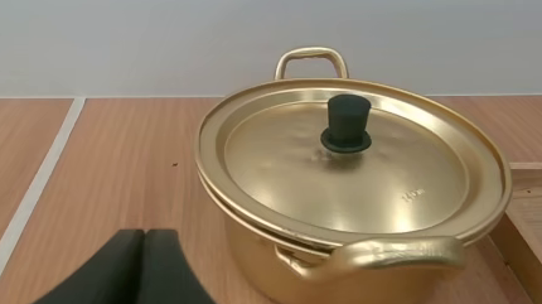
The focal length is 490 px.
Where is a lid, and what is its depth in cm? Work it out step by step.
Position in the image: (329, 163)
Edge pixels: (222, 101), (483, 233)
Apparent span = √((483 - 222)² + (233 - 101)²) = 292 px
Actual span ≈ 16.9 cm
Distance from the camera = focal length · actual span / apparent span = 490 · 16.9 / 292 = 28.4 cm
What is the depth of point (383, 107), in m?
0.328
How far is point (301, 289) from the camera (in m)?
0.247
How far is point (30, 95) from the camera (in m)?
0.506
